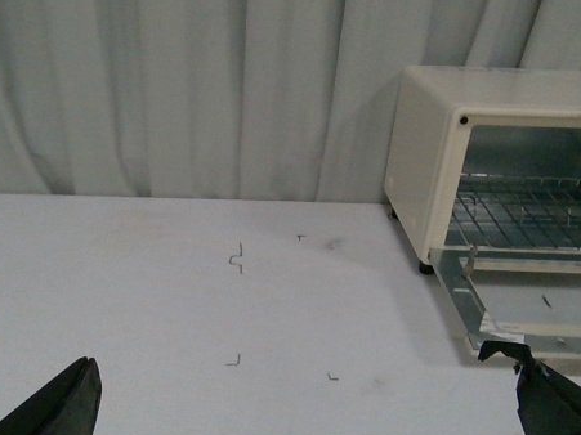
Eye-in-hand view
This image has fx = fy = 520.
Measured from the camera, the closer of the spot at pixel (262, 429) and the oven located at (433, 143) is the spot at pixel (262, 429).
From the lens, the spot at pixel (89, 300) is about 529 mm away.
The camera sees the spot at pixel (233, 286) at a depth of 568 mm.
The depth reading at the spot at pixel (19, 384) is 417 mm.
